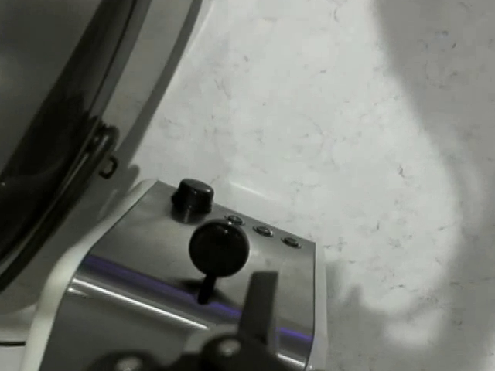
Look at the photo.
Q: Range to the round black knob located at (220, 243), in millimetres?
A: about 301 mm
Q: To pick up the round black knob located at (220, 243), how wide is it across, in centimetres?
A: about 3.2 cm
